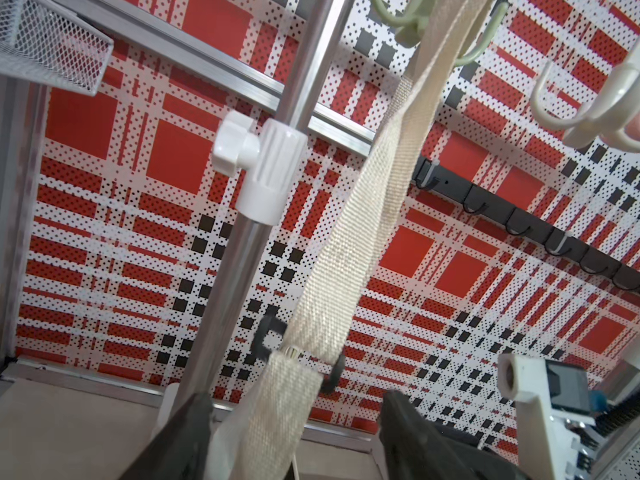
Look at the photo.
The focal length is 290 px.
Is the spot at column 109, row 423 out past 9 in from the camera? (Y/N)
Y
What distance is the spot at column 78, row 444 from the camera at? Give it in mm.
It's 333 mm away.
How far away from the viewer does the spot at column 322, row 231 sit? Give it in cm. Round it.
45 cm from the camera.
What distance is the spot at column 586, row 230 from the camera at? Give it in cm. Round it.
Its depth is about 54 cm.
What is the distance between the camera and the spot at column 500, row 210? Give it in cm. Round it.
About 44 cm from the camera.
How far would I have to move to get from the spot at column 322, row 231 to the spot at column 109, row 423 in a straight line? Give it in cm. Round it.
Looks like 39 cm.
